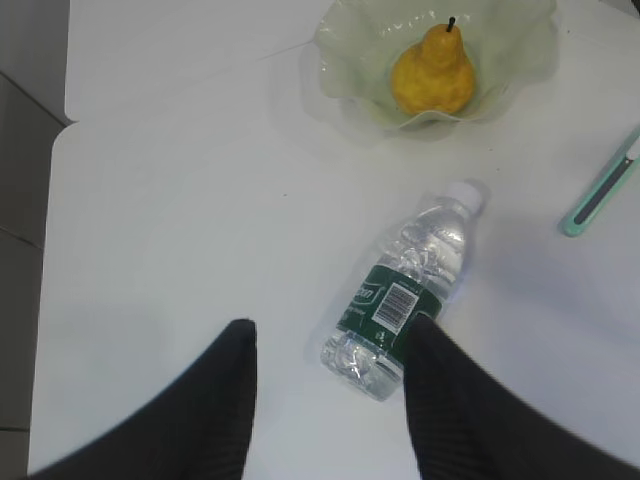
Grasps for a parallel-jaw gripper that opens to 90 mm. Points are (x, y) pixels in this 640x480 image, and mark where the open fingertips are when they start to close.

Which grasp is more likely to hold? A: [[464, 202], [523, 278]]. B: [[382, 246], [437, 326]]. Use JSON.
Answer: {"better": "B", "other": "finger_hits_object"}

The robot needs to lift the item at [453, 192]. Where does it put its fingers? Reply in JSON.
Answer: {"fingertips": [[369, 260], [460, 307]]}

